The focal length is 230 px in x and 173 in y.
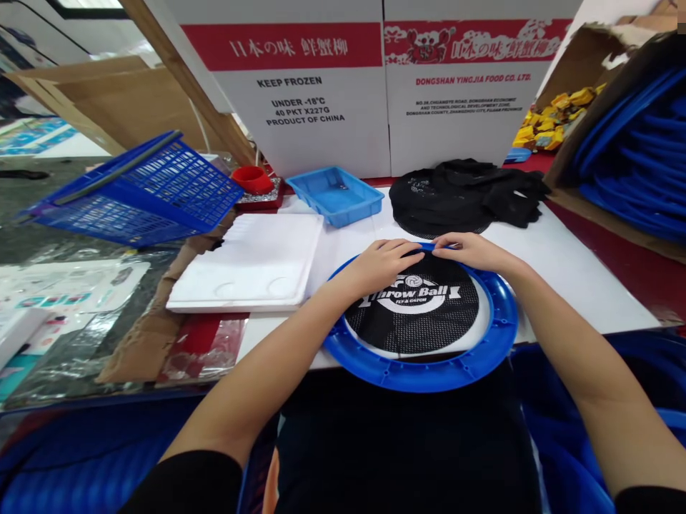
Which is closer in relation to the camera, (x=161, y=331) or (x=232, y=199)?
(x=161, y=331)

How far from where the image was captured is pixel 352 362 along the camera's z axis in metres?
0.304

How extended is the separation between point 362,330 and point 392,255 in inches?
6.04

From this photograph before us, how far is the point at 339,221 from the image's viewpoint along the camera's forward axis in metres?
0.474

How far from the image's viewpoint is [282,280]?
0.387 meters

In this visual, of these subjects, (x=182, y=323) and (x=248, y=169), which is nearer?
(x=182, y=323)

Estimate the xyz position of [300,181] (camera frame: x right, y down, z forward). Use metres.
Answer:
(-0.089, -0.223, 0.553)

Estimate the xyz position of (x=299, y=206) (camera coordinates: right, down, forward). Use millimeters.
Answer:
(-92, -155, 566)

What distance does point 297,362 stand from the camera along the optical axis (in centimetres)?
29.6

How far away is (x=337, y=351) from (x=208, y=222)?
1.082ft

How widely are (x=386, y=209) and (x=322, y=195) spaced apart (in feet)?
0.583

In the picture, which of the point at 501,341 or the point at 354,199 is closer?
the point at 501,341

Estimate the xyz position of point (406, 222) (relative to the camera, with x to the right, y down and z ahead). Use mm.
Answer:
(132, -94, 463)

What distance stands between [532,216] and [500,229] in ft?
0.306

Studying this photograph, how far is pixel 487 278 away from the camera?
1.088 ft

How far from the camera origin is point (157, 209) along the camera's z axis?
39.3 cm

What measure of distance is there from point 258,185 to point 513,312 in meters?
0.620

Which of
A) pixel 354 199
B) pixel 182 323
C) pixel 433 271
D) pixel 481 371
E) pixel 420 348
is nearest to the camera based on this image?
pixel 481 371

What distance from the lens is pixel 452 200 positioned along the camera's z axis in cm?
46.2

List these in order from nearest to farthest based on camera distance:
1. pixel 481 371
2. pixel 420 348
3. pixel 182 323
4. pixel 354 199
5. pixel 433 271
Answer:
pixel 481 371, pixel 420 348, pixel 433 271, pixel 182 323, pixel 354 199

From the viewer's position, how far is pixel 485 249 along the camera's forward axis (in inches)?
11.99

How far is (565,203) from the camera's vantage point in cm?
43.2

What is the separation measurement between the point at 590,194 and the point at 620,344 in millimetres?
516
